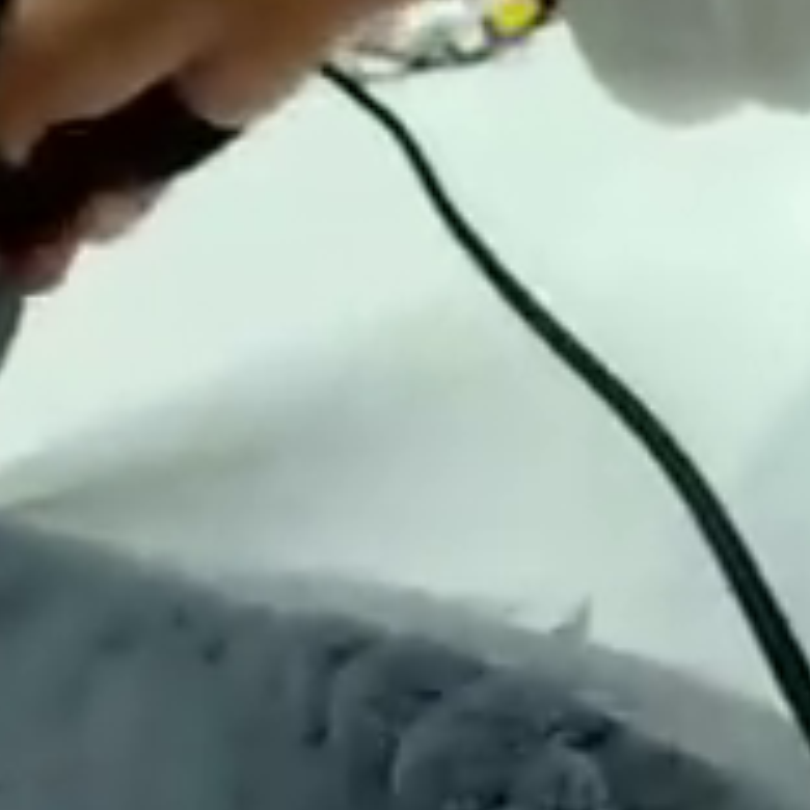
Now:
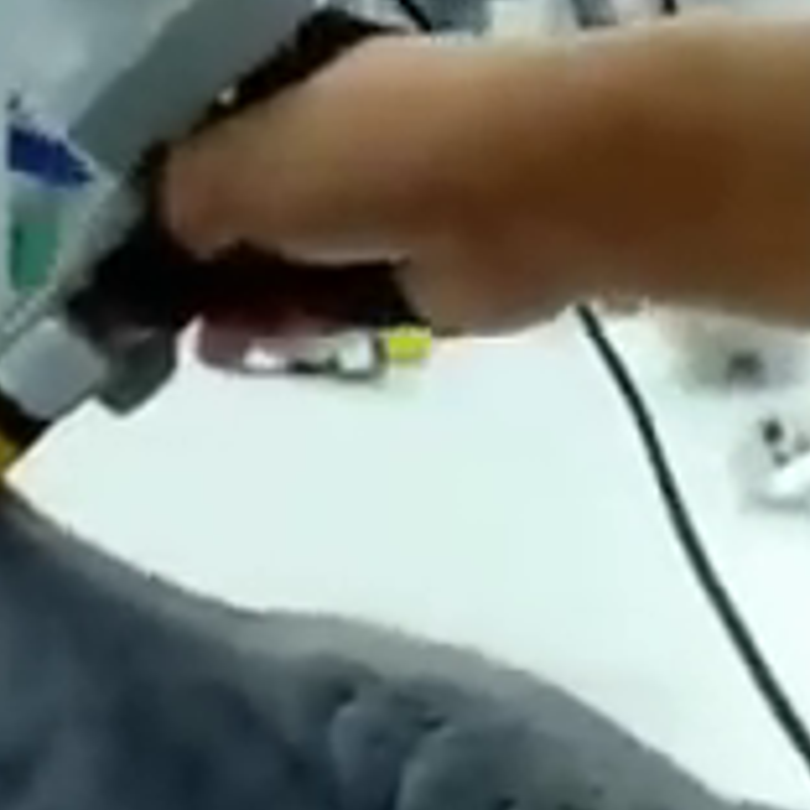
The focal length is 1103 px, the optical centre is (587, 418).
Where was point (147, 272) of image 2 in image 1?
moved
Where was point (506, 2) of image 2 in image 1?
out of view
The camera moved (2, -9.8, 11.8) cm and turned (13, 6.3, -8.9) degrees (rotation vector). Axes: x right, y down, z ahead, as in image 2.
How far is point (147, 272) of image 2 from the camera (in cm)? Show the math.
In image 1: it moved, so can't triangulate
Depth ≈ 26.3 cm
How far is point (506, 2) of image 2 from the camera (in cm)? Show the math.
In image 1: out of view, so can't triangulate
Depth ≈ 486.0 cm
